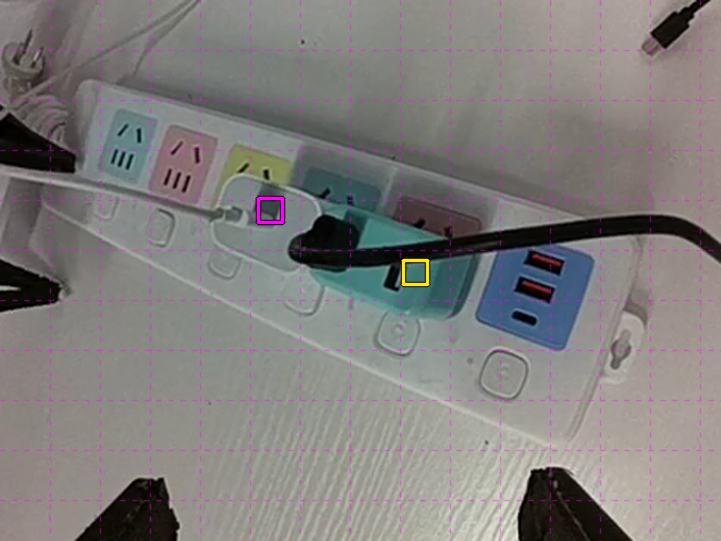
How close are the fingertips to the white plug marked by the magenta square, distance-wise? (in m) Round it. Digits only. 0.12
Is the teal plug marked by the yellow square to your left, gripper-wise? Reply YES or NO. NO.
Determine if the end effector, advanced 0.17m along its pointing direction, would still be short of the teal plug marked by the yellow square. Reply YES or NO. NO.
